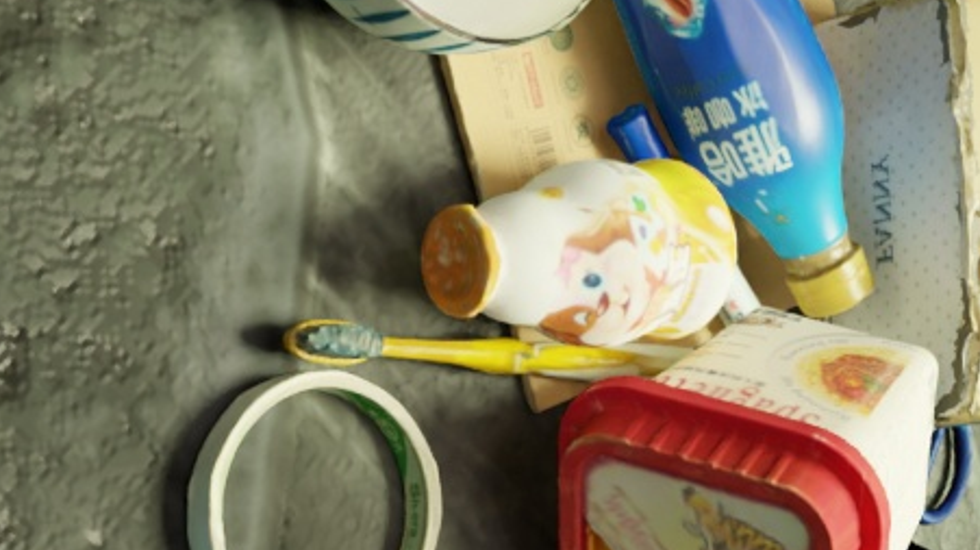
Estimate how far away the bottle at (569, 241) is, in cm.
66.0
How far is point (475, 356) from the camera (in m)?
0.663
